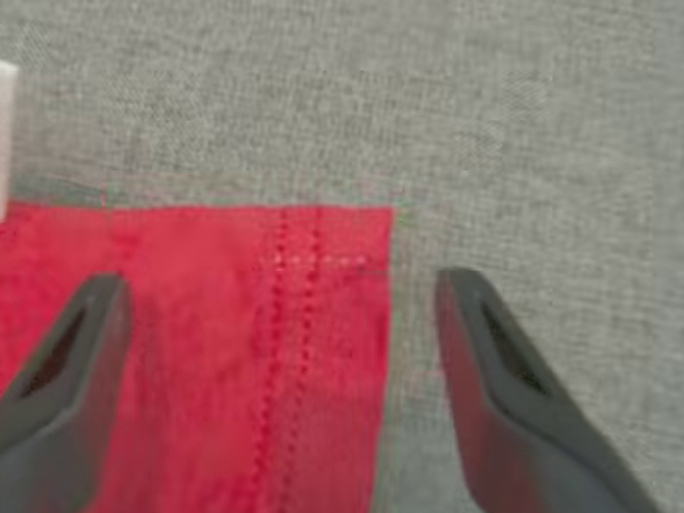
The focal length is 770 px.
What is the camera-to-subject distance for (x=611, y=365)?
135mm

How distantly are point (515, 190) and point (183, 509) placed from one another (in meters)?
0.078

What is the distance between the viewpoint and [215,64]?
14.1 cm

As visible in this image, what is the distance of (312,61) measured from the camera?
144 mm

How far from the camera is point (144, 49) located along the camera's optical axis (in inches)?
5.50

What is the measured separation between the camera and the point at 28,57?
0.136 meters

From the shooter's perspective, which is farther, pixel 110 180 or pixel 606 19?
pixel 606 19

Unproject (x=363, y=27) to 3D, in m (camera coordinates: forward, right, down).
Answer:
(0.148, 0.004, -0.044)

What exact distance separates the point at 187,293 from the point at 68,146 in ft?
0.112

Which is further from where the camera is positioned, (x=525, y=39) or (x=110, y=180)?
(x=525, y=39)

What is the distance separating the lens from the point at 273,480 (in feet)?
0.407

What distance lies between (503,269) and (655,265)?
27 mm

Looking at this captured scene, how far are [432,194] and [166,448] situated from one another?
0.205 ft

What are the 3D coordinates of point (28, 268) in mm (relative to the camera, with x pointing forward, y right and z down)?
(123, -51, 2)

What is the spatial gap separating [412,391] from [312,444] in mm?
19

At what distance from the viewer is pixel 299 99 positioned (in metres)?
0.141

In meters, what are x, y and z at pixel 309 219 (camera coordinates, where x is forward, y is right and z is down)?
(0.134, -0.006, -0.006)

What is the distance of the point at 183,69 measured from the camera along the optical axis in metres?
0.140

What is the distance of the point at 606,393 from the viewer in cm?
13.4

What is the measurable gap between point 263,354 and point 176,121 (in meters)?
0.044
